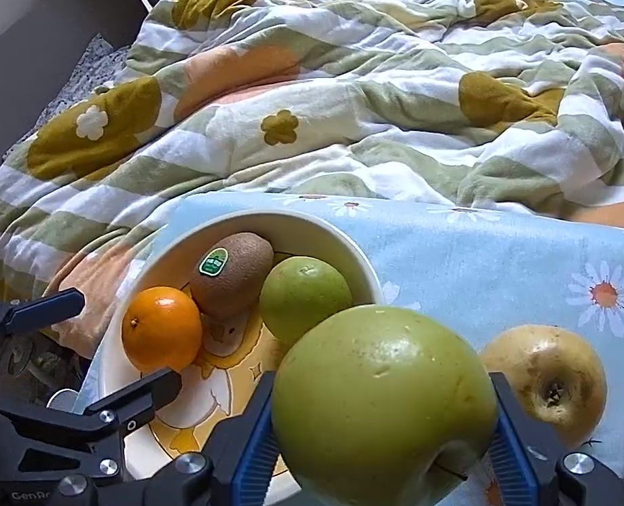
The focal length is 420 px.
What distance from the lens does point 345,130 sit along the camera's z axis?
649 mm

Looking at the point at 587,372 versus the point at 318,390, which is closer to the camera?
the point at 318,390

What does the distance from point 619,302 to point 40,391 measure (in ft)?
4.611

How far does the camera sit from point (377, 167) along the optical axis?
0.557 meters

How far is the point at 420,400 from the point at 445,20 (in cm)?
96.9

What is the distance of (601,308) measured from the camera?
0.211 metres

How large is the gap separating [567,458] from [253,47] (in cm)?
83.5

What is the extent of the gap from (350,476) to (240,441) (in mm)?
27

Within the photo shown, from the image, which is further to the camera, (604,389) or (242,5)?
(242,5)

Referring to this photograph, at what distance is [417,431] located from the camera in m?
0.072

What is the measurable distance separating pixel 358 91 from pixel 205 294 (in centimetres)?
50.7

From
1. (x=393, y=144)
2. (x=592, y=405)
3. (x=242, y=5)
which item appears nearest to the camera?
(x=592, y=405)

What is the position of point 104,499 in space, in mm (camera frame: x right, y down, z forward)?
(-47, 50, 70)

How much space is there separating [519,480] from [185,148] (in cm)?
73.6

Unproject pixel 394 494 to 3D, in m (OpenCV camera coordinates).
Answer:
(0.015, 0.049, 0.073)

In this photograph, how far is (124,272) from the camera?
63.7 centimetres

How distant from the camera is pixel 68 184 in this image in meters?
0.764

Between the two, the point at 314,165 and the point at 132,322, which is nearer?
the point at 132,322

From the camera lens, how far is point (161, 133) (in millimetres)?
794

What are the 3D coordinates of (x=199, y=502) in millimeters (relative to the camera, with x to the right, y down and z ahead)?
(-24, 48, 70)

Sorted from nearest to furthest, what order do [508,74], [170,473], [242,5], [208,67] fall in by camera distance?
[170,473]
[508,74]
[208,67]
[242,5]

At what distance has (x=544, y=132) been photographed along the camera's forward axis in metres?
0.447

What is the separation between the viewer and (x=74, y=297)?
0.238 m
